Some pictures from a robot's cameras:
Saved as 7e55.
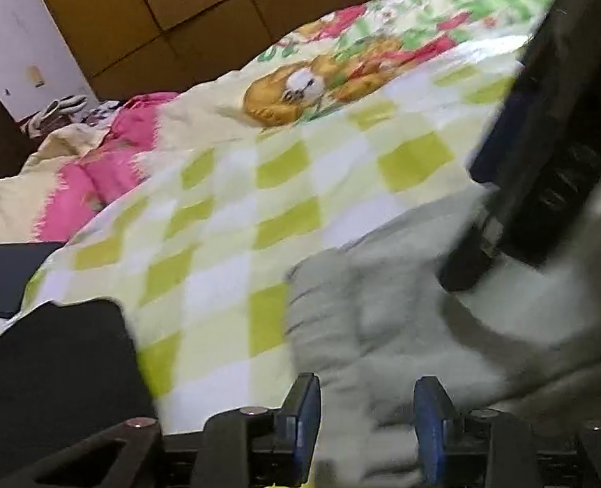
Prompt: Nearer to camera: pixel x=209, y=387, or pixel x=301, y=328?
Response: pixel x=301, y=328

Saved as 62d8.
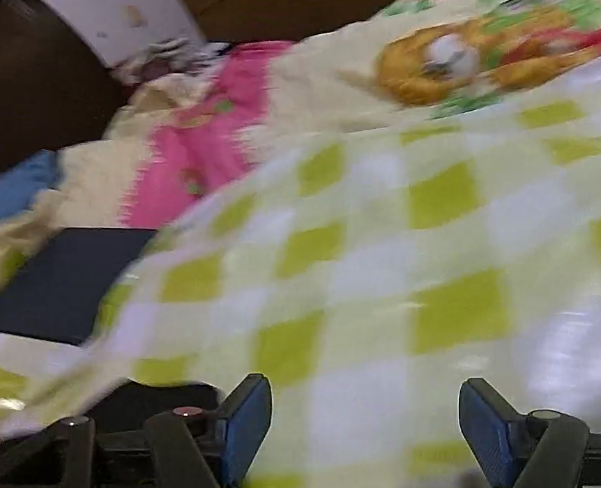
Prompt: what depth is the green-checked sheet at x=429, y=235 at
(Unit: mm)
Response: 328

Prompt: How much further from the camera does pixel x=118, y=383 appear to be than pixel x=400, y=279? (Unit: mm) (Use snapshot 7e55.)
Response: 62

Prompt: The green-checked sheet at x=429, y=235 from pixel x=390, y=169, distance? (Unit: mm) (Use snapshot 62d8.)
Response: 99

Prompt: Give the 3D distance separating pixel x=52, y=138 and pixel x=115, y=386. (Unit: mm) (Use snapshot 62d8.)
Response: 896

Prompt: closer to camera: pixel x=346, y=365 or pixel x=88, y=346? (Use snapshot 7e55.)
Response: pixel x=346, y=365

